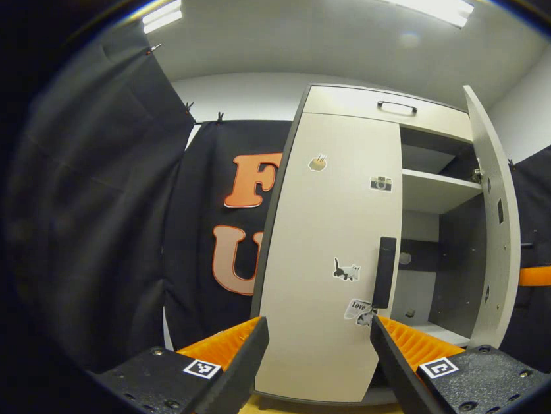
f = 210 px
Give me the depth of pixel <429, 125>.
=> about 15.9 in
please estimate depth for pixel <301, 366>
=> about 12.6 in
Is pixel <353, 252> further back in the scene than pixel <301, 186>? Answer yes or no.
=> no
